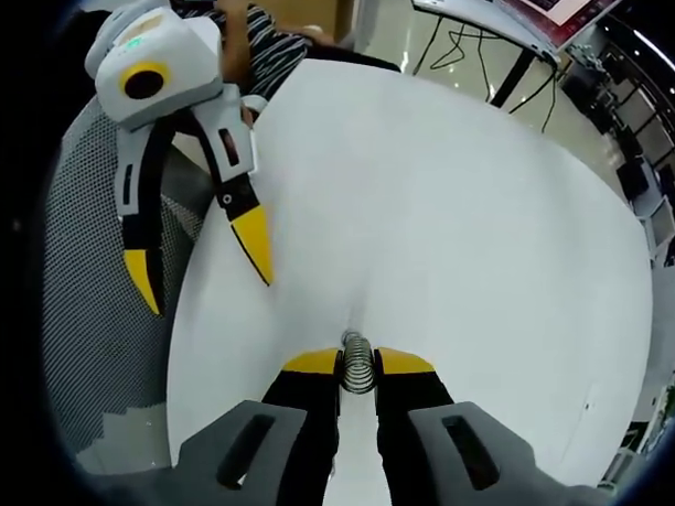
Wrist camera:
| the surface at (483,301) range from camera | 19cm |
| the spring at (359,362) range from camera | 11cm |
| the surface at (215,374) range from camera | 17cm |
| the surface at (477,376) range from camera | 17cm |
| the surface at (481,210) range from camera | 22cm |
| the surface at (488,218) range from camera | 21cm |
